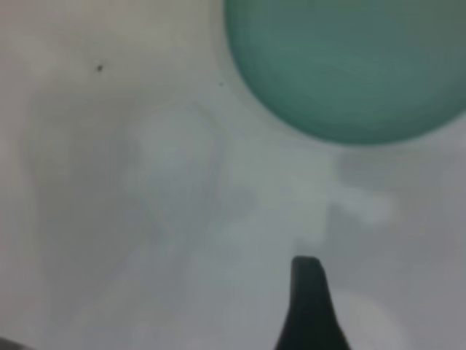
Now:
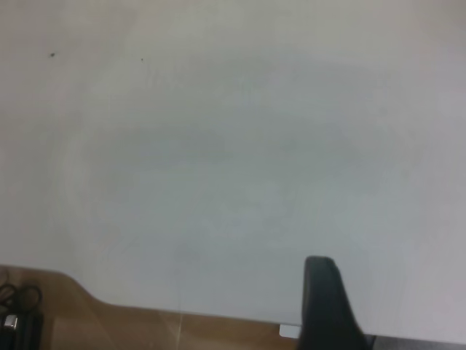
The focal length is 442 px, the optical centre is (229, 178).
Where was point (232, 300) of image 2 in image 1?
out of view
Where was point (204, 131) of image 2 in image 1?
[300, 208]
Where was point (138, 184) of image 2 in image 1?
[206, 276]
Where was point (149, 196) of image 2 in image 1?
[220, 296]
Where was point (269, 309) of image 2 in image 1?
out of view
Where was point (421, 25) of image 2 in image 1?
out of view
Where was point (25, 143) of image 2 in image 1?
[68, 200]
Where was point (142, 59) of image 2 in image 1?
[217, 81]
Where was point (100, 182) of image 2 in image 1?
[159, 267]
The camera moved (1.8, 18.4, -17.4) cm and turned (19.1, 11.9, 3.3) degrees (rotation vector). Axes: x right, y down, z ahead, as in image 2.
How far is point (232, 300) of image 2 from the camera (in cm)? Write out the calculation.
Same point in image 1: out of view, so can't triangulate
Depth by eye ≈ 42.9 cm
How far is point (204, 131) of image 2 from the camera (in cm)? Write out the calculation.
Same point in image 1: (300, 208)
Lens distortion: small
Without the rotation = (300, 208) rotated by (-19.1, -11.9, -3.3) degrees = (215, 363)
Parallax in y = 363 - 131 = 232 px
Pixels from centre = 363 - 178 = 185 px
Depth = (focal length · move down - pixels from centre · move ahead) / parallax = (442 · 18.4 - 185 · (-17.4)) / 232 = (8132.8 - (-3219)) / 232 = 11351.8 / 232 = 48.9 cm
